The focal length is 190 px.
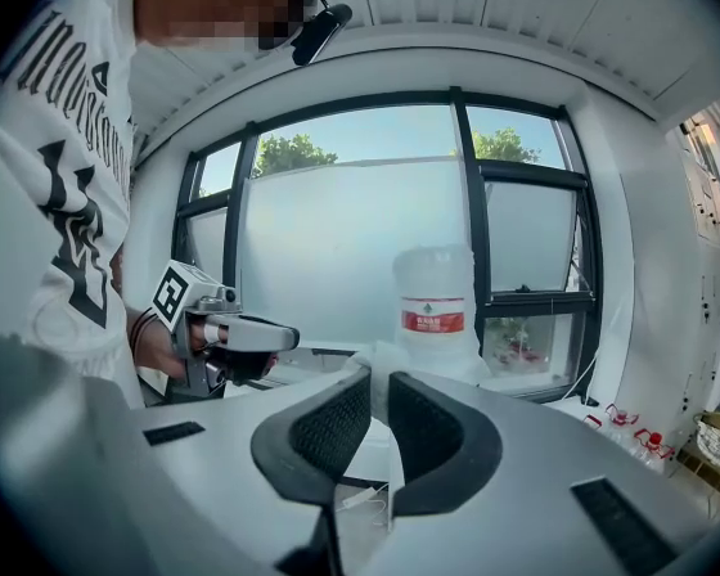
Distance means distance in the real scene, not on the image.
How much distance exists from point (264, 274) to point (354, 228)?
755 mm

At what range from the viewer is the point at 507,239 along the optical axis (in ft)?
3.229

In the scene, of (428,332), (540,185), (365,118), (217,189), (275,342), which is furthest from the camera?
(217,189)

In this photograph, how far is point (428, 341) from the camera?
0.538 metres

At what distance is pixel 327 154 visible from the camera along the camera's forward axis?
47.70 inches

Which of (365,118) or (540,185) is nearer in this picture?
(540,185)

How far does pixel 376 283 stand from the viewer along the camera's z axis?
118.0 centimetres

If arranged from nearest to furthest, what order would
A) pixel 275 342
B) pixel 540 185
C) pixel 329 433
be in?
pixel 329 433
pixel 275 342
pixel 540 185

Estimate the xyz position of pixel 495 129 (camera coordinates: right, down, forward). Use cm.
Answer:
(97.5, -116.0, 94.7)

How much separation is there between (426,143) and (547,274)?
1226 mm

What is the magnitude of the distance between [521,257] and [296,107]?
2042 millimetres

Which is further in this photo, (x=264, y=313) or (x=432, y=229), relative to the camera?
(x=264, y=313)

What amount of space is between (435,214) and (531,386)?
147.3 cm

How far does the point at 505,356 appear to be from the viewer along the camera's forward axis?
45.57 inches

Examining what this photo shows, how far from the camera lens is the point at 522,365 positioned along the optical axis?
3.745 ft

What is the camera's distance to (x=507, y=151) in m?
0.949

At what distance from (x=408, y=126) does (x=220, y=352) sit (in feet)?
5.081

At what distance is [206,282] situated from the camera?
0.235 metres

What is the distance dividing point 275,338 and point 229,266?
1478 millimetres

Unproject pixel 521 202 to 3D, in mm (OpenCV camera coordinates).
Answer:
(1031, -540, 927)

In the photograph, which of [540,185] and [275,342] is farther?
[540,185]

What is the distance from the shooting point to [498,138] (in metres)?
0.952

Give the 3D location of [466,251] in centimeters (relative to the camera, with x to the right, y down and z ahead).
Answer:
(32.6, -11.1, 53.6)
